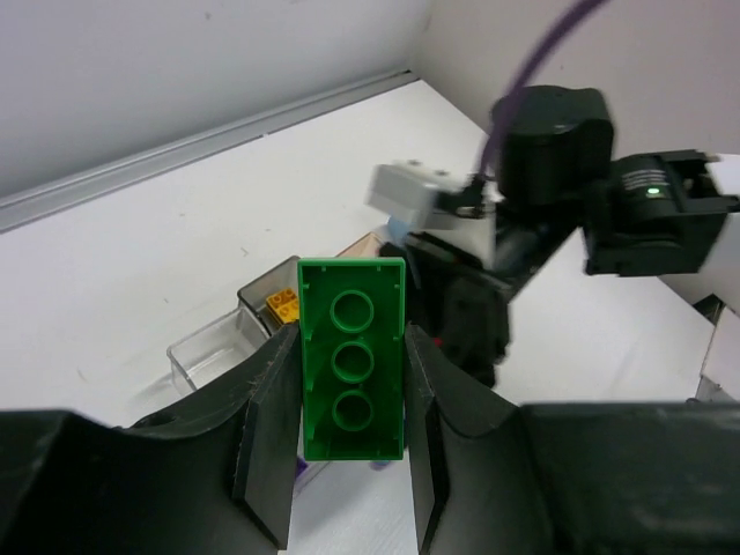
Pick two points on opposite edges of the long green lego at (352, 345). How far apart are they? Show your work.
Physical size ≈ 6.3 cm
Endpoints: (352, 259), (352, 459)
Size in pixels = 459 - 259 = 200 px
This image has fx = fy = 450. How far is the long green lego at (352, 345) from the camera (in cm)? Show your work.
Depth = focal length × physical size / size in pixels = 450 × 6.3 / 200 = 14.2 cm
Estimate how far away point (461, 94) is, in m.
0.919
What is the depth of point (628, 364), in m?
0.641
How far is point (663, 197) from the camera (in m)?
0.277
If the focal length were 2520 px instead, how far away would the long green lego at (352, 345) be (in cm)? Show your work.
Depth = focal length × physical size / size in pixels = 2520 × 6.3 / 200 = 79.4 cm
